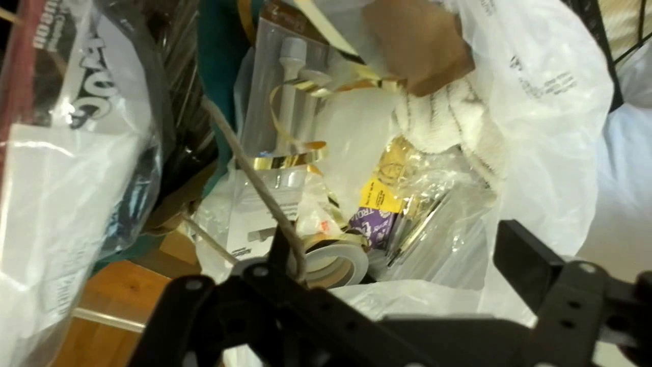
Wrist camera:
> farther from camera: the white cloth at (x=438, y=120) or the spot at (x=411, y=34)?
the white cloth at (x=438, y=120)
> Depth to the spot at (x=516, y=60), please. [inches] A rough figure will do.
around 8 inches
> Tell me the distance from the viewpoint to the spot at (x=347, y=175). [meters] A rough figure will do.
around 0.26 meters
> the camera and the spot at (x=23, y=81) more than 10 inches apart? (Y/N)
N
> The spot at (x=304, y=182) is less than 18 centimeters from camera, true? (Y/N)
N
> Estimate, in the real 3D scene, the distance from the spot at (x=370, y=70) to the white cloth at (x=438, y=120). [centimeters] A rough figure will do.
around 8 centimeters
